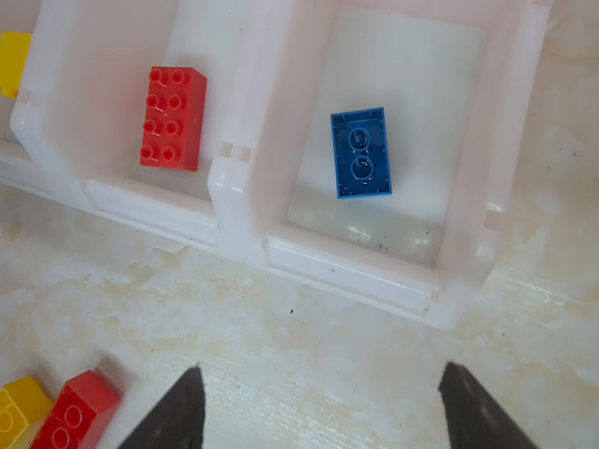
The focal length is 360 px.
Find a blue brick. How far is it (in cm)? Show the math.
Pixel: (359, 129)
Opposite edges: (356, 111), (365, 195)
Size in pixels = sqrt((365 - 356)^2 + (195 - 111)^2) = 84 px
Real size ≈ 4.8 cm
Depth = focal length * real size / size in pixels = 360 * 4.8 / 84 = 20.6 cm
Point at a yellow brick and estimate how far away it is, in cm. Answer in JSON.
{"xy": [4, 429], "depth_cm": 24.5}
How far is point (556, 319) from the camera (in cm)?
20.8
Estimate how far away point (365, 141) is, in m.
0.219
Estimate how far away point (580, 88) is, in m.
0.216
